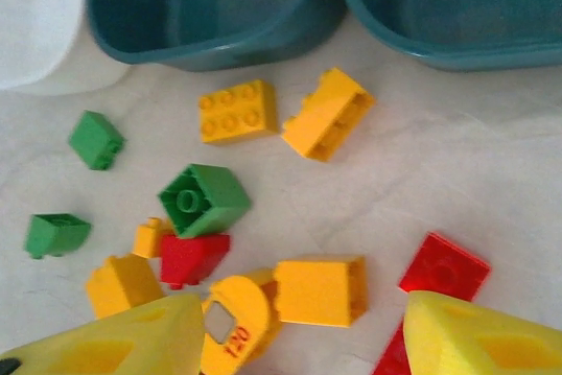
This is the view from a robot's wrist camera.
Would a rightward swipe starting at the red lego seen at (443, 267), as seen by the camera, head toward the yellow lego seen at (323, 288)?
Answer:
no
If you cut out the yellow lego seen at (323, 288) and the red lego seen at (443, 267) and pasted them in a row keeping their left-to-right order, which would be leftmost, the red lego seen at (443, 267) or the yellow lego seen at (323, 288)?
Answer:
the yellow lego
